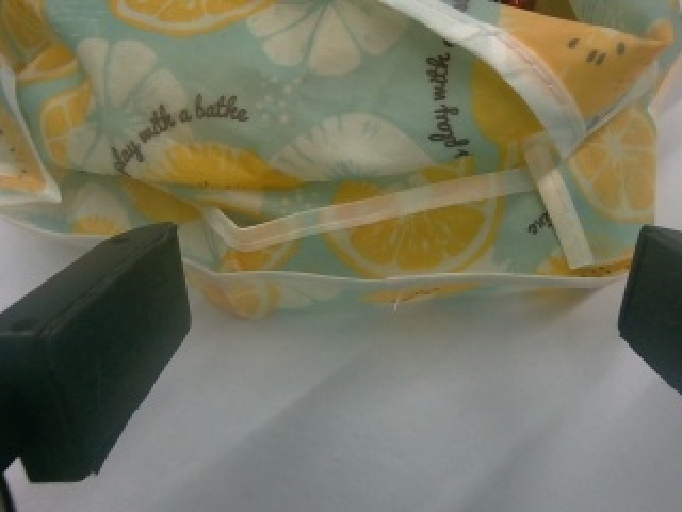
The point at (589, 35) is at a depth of nine centimetres.
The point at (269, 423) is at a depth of twelve centimetres.
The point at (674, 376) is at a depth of seven centimetres.
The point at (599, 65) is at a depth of nine centimetres.
